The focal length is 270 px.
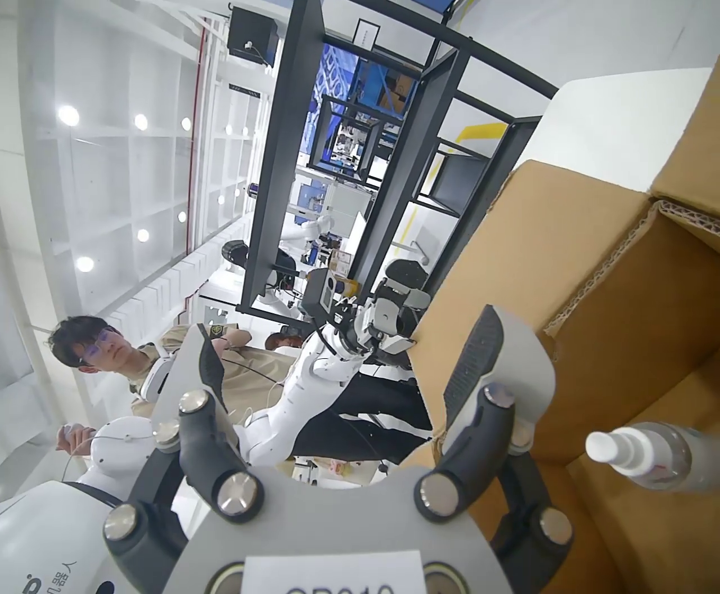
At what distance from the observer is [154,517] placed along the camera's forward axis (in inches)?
2.61

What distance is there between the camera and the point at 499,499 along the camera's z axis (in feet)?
0.673

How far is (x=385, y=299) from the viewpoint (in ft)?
1.323

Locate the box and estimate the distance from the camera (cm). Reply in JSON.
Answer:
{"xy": [590, 270], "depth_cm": 14.6}

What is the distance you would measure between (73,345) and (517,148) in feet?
5.272

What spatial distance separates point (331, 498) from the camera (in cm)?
6.1

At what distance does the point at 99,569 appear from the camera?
30.6 centimetres

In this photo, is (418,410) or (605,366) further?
(418,410)

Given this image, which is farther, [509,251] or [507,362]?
[509,251]

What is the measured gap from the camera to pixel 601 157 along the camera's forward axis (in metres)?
0.313

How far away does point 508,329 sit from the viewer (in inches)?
3.13

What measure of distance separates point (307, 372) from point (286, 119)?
0.569m

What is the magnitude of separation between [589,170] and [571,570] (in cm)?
43.1

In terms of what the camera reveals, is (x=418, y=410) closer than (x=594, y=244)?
No

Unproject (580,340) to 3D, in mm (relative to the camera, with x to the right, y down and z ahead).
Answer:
(154, 25, 173)

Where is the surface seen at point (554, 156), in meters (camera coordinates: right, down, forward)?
(0.320, -0.226, 0.391)

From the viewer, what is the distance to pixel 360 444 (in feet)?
3.216

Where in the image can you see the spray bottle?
[647,453]

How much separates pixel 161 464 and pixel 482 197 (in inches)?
44.01
